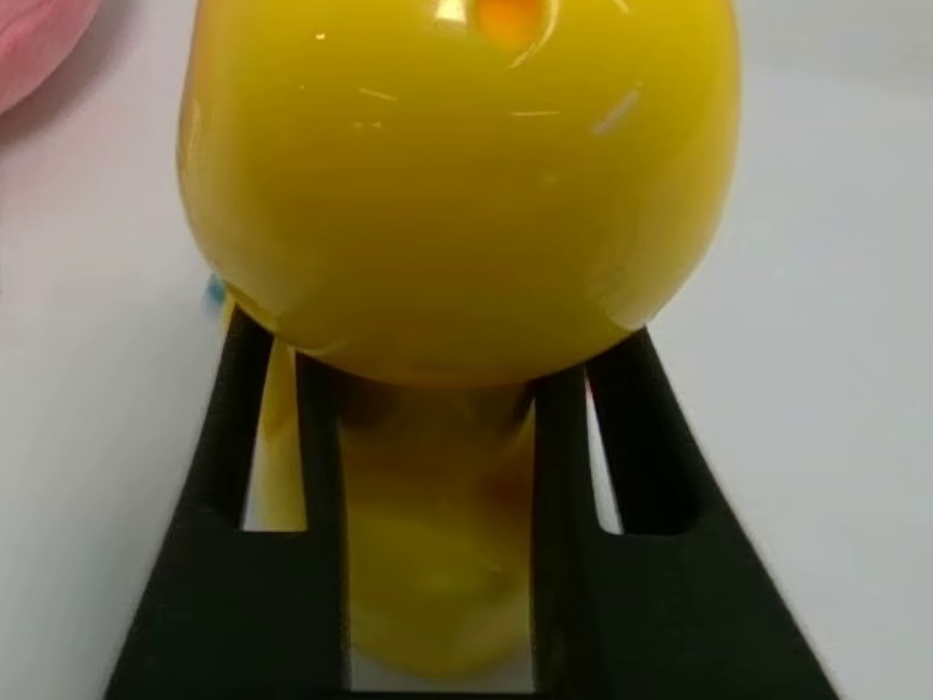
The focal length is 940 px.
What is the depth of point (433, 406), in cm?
10.3
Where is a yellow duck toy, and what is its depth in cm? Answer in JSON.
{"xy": [459, 110], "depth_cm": 7.2}
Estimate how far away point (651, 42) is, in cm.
7.3
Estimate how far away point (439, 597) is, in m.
0.117
